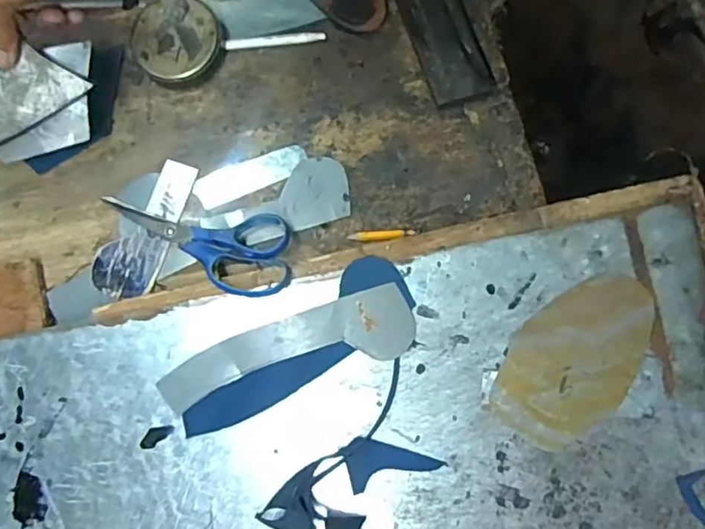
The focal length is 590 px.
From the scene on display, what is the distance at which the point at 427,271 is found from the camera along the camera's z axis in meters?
0.47

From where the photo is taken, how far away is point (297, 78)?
0.52 m

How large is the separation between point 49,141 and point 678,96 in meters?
1.48

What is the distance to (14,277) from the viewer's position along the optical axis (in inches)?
19.05

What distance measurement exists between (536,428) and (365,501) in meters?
0.14

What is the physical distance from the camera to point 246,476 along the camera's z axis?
46.0 cm

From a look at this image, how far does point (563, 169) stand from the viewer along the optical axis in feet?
4.76

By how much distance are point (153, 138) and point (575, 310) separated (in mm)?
383

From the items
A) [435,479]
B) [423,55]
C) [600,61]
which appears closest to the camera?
[435,479]

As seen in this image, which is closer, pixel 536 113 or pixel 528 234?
pixel 528 234

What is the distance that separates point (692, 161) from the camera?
145.6cm

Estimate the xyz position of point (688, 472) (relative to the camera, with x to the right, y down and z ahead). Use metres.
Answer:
(0.253, 0.157, 0.445)

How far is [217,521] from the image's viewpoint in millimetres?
455

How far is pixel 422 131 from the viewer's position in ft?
1.68

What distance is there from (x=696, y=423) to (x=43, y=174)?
0.57 m

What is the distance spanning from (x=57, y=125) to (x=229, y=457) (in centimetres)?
29.6

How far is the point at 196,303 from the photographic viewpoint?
1.549 ft

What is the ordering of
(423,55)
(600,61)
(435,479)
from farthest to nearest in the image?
(600,61) → (423,55) → (435,479)

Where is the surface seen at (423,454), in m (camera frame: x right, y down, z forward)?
(0.055, 0.147, 0.456)

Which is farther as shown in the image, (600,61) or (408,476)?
(600,61)

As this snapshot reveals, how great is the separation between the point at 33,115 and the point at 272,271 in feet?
0.70

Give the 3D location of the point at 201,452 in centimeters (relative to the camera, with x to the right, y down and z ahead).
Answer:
(-11.8, 14.8, 46.1)

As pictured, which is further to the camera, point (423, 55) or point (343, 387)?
point (423, 55)
